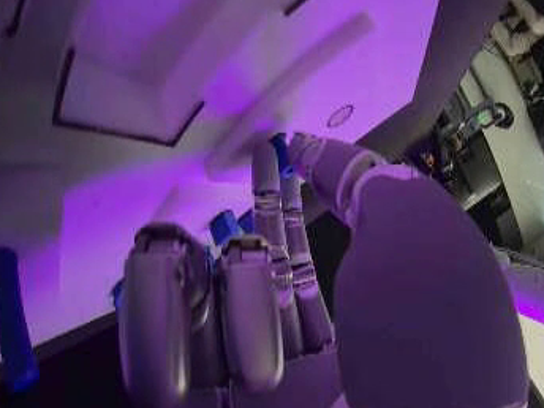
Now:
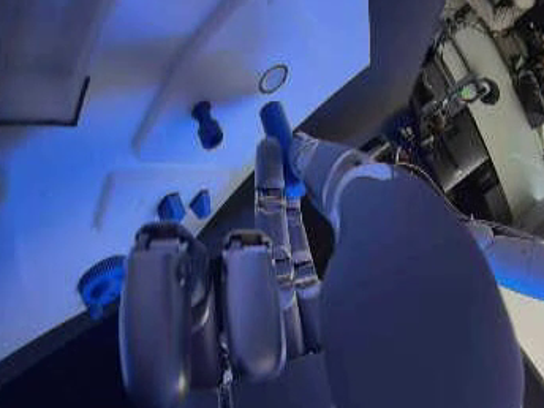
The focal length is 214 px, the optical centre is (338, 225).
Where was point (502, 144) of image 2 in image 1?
[514, 169]
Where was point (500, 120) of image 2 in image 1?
[513, 145]
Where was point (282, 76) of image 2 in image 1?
[347, 114]
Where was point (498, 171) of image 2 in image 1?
[510, 196]
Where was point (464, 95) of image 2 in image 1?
[480, 120]
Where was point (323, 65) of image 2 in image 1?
[377, 103]
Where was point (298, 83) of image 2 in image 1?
[356, 118]
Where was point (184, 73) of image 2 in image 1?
[272, 104]
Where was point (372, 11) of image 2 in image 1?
[425, 59]
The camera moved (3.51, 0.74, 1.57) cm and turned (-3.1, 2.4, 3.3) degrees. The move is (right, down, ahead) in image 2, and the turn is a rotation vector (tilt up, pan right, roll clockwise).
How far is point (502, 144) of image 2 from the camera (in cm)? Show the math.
Match in image 1: (514, 169)
Lens distortion: too large to triangulate
Depth by eye ≈ 212.6 cm
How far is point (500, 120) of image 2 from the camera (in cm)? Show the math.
Match in image 1: (513, 145)
Lens distortion: too large to triangulate
Depth by eye ≈ 204.6 cm
